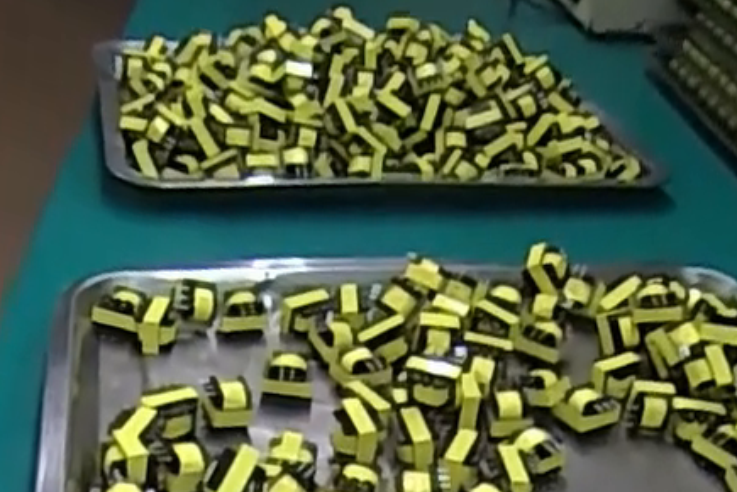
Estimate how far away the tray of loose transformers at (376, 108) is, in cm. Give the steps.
Opposite edges: (107, 166), (653, 162)
Real span ≈ 40.2 cm
Apparent span = √((653 - 107)² + (166 - 162)²) = 546 px
Focal length ≈ 1120 px
Distance = focal length · real span / apparent span = 1120 · 40.2 / 546 = 82.5 cm
